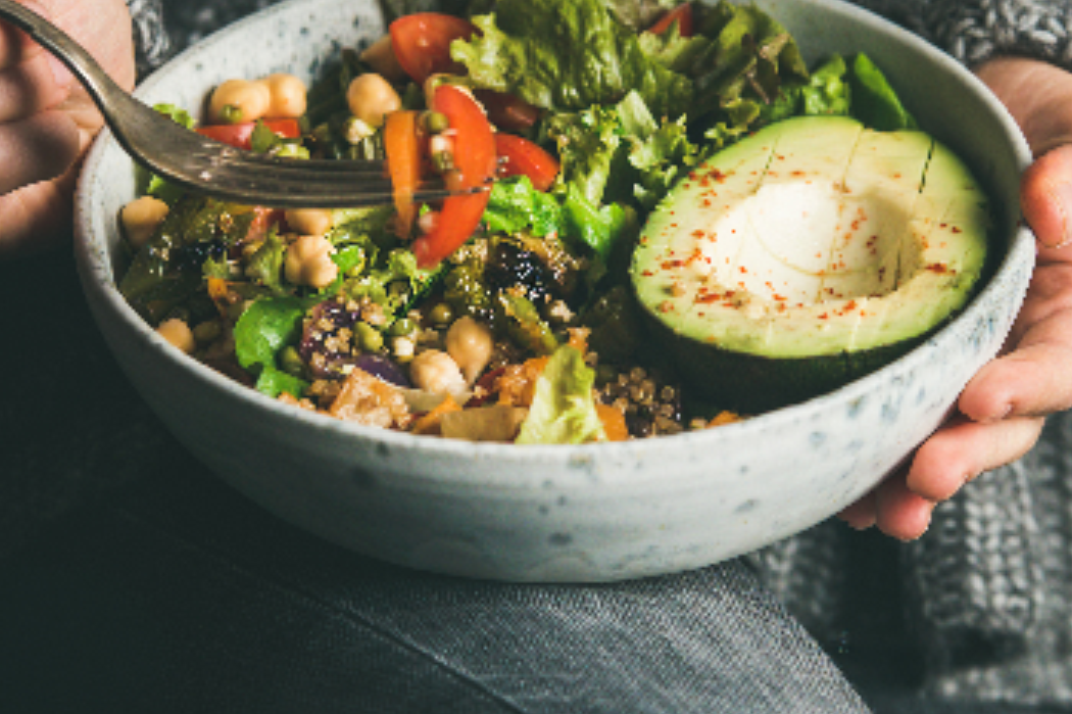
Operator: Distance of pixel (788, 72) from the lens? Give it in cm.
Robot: 41.9
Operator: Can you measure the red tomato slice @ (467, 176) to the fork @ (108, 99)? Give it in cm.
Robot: 7.2
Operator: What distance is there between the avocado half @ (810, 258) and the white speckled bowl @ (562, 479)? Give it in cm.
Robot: 8.7
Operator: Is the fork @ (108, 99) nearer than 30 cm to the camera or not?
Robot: no
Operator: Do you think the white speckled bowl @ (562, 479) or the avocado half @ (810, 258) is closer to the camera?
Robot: white speckled bowl
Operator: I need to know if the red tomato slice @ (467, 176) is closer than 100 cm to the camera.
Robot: yes
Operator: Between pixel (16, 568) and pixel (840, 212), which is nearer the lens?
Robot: pixel (840, 212)
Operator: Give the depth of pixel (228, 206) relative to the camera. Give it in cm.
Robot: 38.5
